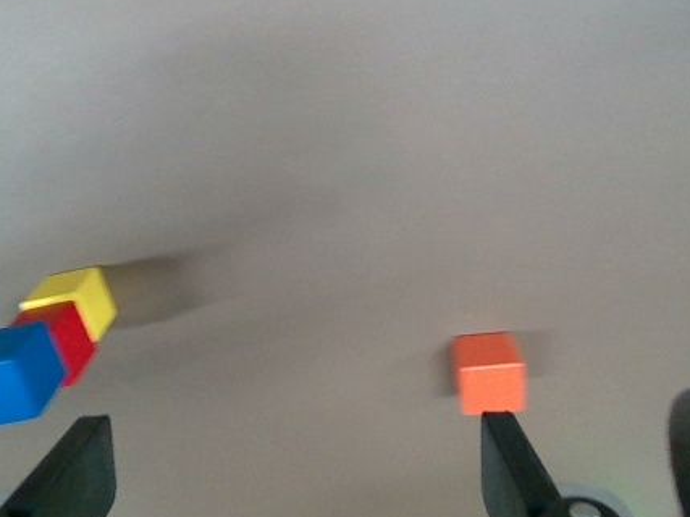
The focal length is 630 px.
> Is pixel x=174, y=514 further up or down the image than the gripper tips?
down
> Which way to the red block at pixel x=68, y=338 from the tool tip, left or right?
left
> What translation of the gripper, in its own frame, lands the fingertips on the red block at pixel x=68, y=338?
left 19.6 cm, down 8.9 cm and forward 31.4 cm
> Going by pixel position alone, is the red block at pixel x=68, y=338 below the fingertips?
no
